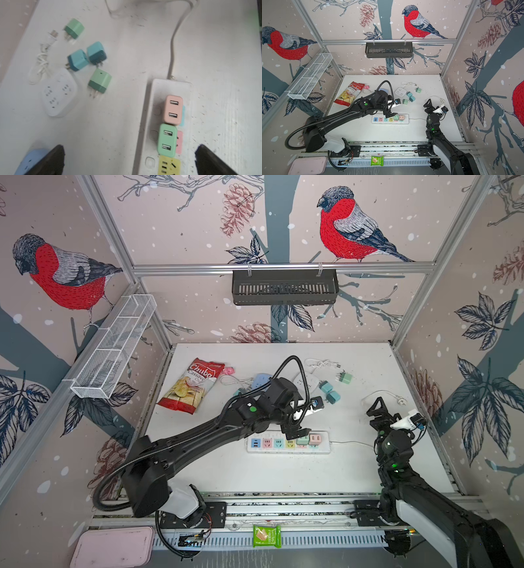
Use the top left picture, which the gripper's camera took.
Right or left: which way to slide the gripper toward the pink plug at (173,109)?
a. left
b. right
Answer: b.
How far do I shift left or right to line up with the green plug at (166,139)?
a. left by 5.6 cm
b. right by 5.6 cm
Answer: b.
What's the camera's distance to the green plug at (166,139)?
a. 27.6 cm
b. 38.9 cm
c. 19.6 cm
Answer: c.
How far in front of the tool tip does the pink plug at (173,109) sit along the approach axis, ignoring sideways offset?
a. 9.9 cm
b. 6.7 cm
Answer: a.
